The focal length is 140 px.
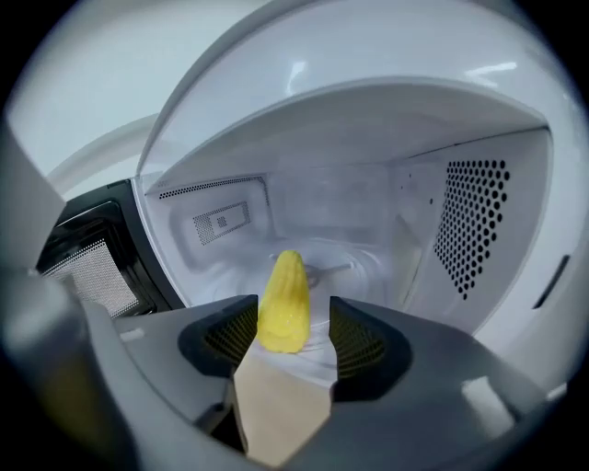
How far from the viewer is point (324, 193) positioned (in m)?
0.300

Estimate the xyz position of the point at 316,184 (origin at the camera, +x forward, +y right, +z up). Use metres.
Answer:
(0.299, 0.046, 0.104)

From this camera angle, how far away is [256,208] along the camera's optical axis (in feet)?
1.159

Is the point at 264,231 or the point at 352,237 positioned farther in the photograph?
the point at 264,231

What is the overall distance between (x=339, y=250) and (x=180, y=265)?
0.286m

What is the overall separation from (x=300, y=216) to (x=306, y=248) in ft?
0.300

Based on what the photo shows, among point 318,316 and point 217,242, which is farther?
point 217,242

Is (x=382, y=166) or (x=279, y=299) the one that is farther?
(x=382, y=166)

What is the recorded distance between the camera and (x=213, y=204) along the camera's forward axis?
24.5 cm

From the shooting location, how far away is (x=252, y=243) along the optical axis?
33.3 centimetres

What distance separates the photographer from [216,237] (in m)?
0.259

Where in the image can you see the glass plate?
[350, 262]

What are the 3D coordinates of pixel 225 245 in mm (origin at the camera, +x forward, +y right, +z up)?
(274, -149, -30)

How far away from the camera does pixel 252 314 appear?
3.37 inches

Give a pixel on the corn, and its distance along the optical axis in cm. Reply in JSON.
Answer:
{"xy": [282, 299], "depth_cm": 11.8}

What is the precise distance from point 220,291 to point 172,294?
0.081 metres

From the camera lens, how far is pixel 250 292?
19.8 centimetres

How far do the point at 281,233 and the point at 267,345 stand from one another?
0.978 feet

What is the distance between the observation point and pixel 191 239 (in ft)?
0.671
